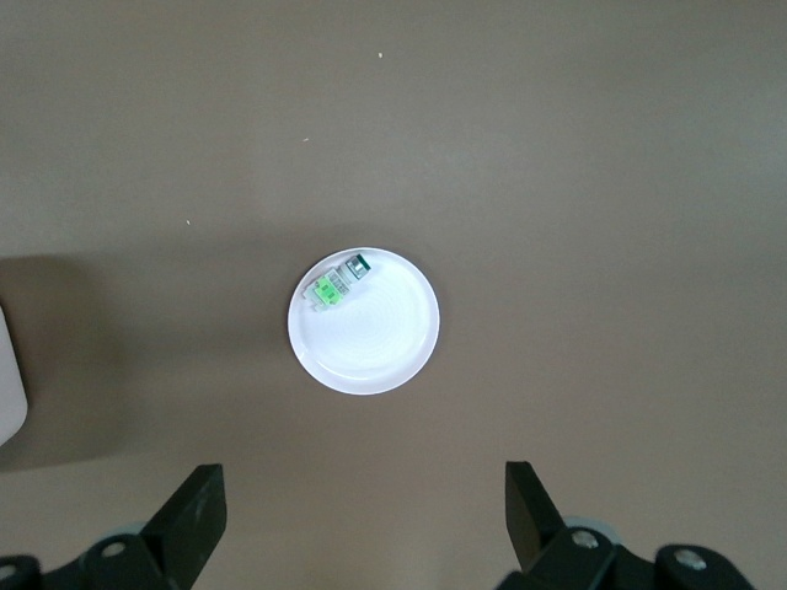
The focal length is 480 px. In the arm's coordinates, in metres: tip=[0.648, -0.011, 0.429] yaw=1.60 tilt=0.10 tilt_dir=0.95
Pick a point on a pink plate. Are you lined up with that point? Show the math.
Pink plate: pixel (394, 357)
Spot straight below the gripper: (355, 284)
Gap right in the picture ≈ 0.047 m
Gap up in the picture ≈ -0.095 m
Picture right, in the arm's axes = (cos(yaw), sin(yaw)) = (cos(1.60), sin(1.60)) = (-0.029, 1.000)
Picture up, in the arm's axes = (-sin(yaw), cos(yaw)) = (-1.000, -0.029)
Move = gap right × picture right + gap up × picture up = 0.047 × (-0.029, 1.000) + (-0.095) × (-1.000, -0.029) = (0.094, 0.050) m
New position = tip + move = (0.648, -0.011) + (0.094, 0.050) = (0.742, 0.039) m
Length of the move = √(0.094² + 0.050²) = 0.106 m
Lined up (within 0.02 m)? 0.106 ≥ 0.02, so no
